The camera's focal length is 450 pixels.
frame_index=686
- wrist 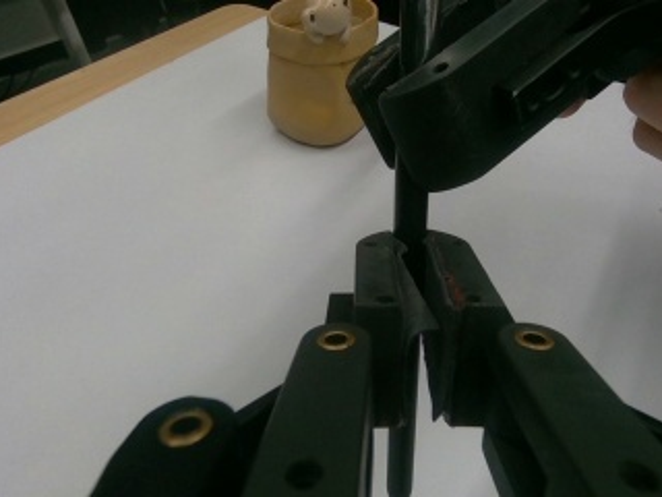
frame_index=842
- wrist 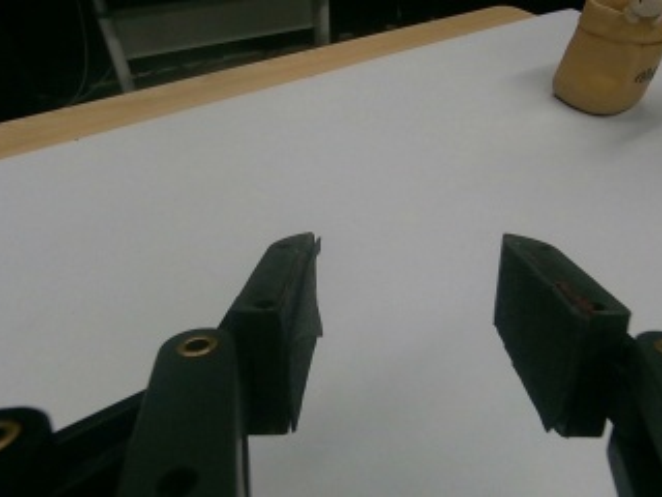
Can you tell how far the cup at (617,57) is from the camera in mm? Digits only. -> 332
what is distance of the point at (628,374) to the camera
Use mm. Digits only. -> 63
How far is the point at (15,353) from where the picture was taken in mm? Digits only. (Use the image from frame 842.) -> 215
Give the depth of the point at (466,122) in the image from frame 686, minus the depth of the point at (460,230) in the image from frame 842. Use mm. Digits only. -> -186
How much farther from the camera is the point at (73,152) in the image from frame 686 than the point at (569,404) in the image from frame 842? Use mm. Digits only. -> 258
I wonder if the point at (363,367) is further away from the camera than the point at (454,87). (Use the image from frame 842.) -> no
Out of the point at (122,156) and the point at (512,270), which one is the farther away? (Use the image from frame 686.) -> point at (122,156)
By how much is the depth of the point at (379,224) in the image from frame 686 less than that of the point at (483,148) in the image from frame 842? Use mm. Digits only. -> 62
